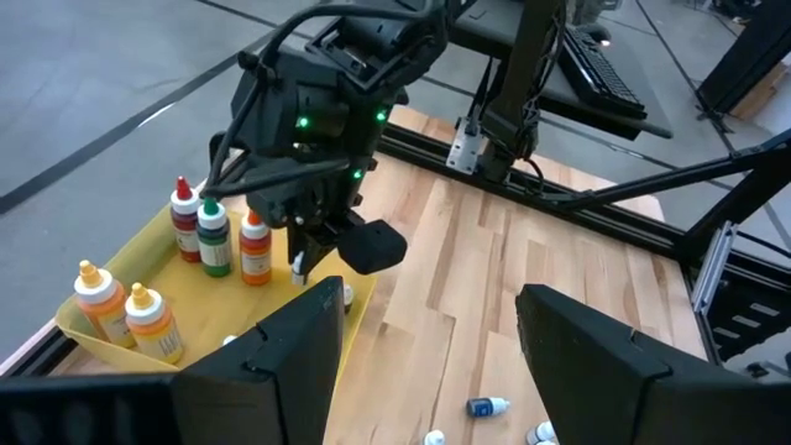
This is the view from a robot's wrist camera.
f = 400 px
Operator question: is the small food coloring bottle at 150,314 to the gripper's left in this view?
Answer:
yes
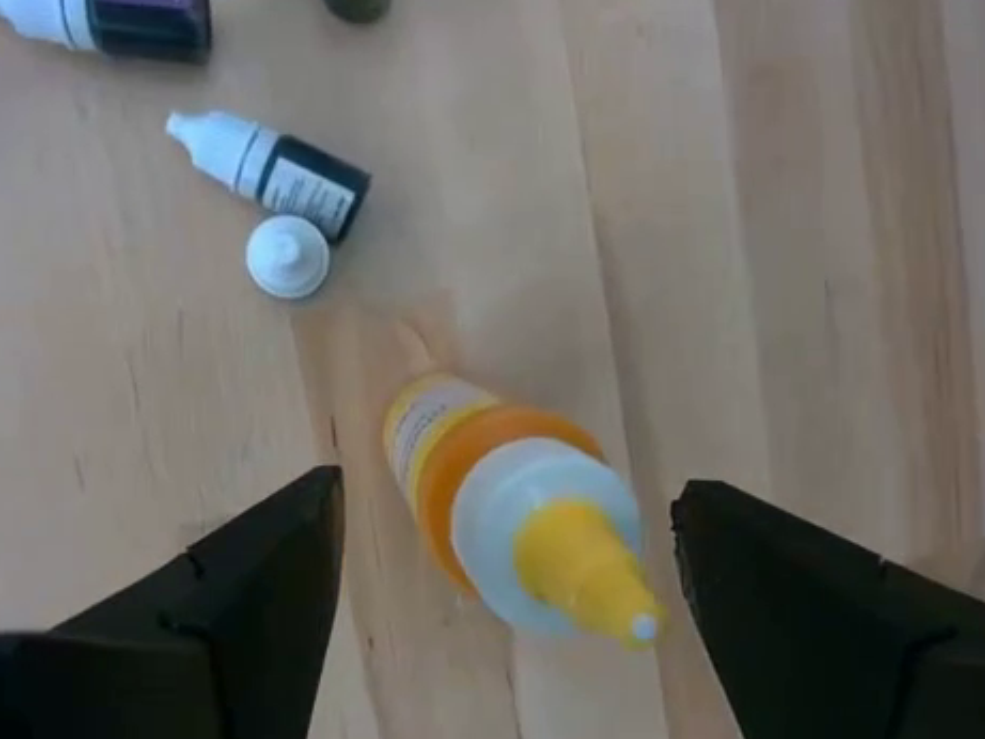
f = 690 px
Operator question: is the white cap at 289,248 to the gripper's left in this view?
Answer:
yes
